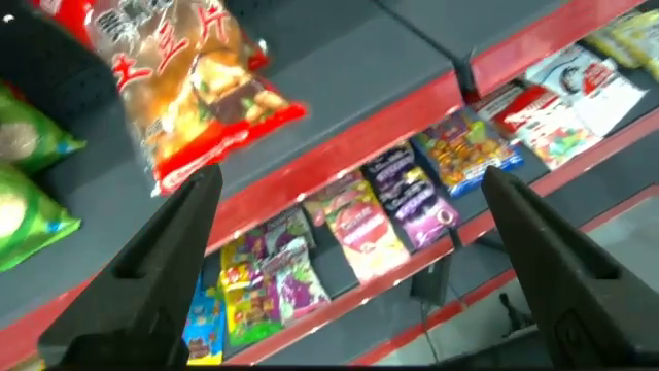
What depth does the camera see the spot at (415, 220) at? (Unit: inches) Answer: 27.2 in
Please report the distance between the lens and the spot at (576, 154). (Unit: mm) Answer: 683 mm
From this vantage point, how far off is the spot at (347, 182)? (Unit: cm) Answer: 76.8 cm
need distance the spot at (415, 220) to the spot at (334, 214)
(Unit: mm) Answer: 168 mm
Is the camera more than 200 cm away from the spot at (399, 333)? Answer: no
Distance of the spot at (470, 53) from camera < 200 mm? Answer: no
